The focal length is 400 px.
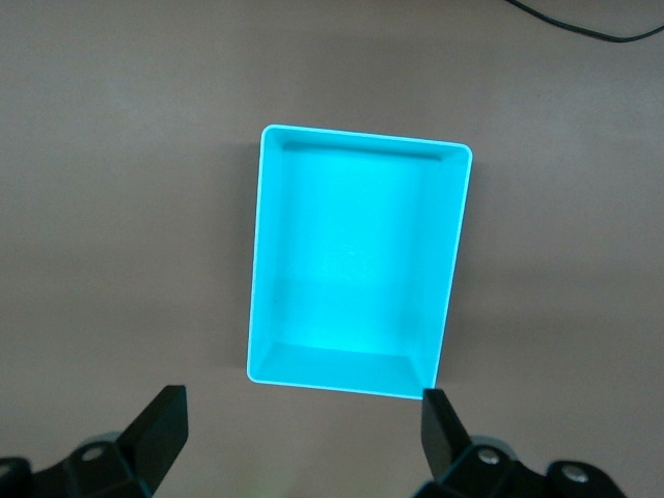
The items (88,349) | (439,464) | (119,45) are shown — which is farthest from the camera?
(88,349)

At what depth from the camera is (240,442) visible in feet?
2.09

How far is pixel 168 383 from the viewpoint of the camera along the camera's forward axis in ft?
2.04

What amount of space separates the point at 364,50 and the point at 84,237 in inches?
18.76

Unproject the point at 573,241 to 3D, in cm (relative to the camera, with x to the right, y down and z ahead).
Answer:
(33.7, -1.3, 56.3)

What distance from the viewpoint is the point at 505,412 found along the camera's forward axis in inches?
24.10

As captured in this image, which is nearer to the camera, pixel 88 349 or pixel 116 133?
pixel 116 133

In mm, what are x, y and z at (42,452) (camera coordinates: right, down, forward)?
(-477, 330, 649)

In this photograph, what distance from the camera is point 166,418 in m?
0.13

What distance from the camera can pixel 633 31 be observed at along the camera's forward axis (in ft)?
1.69

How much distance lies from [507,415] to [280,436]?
355 millimetres

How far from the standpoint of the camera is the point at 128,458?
11.2 cm

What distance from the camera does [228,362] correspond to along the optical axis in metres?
0.61

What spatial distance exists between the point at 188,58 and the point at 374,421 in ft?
1.94

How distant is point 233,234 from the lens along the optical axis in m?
0.58

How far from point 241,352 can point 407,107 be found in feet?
1.40

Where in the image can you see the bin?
(362,143)

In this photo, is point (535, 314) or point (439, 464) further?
point (535, 314)
